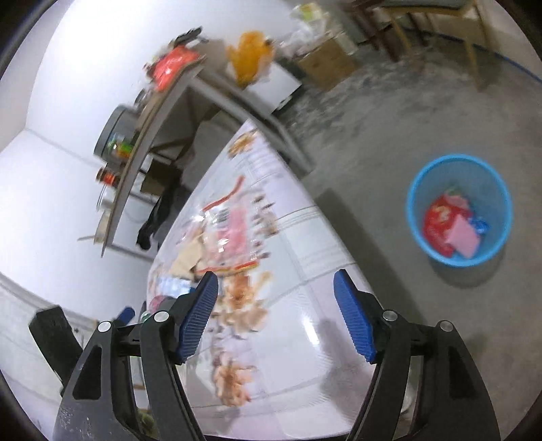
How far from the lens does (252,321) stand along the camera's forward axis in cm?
25.4

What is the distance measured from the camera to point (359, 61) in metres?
1.00

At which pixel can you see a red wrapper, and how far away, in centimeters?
[437, 221], 42.2 centimeters

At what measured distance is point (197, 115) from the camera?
57.84 inches

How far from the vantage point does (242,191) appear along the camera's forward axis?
0.39 m

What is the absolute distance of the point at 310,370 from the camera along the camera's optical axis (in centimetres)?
17.2

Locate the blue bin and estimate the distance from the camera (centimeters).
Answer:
(417,204), 42.6 centimeters

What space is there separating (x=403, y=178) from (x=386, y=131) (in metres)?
0.25

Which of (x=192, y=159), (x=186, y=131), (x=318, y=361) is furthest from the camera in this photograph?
(x=186, y=131)

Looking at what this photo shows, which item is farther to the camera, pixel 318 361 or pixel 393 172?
pixel 393 172

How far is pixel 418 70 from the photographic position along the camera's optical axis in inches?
26.15

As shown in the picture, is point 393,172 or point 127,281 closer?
point 393,172

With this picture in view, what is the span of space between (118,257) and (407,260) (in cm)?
198.1

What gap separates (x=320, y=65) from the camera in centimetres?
98.1

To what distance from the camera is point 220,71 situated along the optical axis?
58.34 inches

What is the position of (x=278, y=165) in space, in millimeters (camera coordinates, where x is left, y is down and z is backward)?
(-2, -106, -376)

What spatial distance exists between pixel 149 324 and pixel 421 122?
94.8 cm

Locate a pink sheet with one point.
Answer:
[464,237]

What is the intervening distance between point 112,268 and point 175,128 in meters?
1.31

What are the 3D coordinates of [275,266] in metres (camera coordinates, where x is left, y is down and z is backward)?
(0.002, 0.055, -0.262)
